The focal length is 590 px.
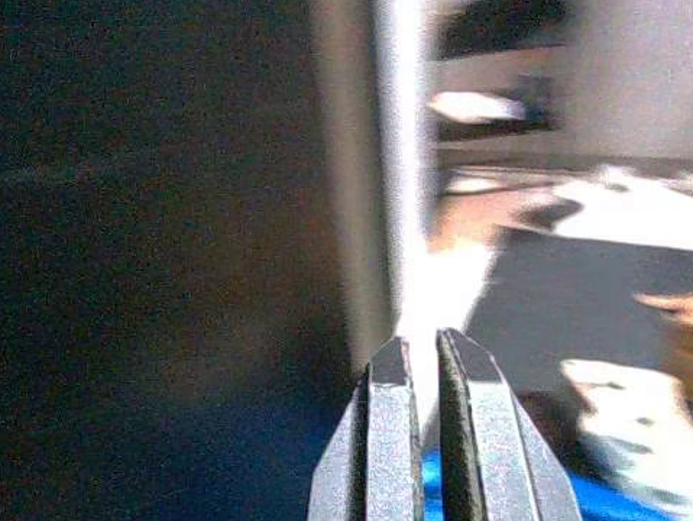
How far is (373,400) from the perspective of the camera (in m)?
0.084

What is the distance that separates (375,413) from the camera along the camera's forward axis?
3.22 inches

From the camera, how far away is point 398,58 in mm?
1157

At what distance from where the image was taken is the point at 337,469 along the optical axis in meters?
0.076

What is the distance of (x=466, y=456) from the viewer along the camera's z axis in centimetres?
7.5

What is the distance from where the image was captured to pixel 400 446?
0.253 ft

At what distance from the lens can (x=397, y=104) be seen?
117.5 cm

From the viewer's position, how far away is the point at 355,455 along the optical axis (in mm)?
78

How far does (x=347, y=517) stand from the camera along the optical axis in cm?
6.9
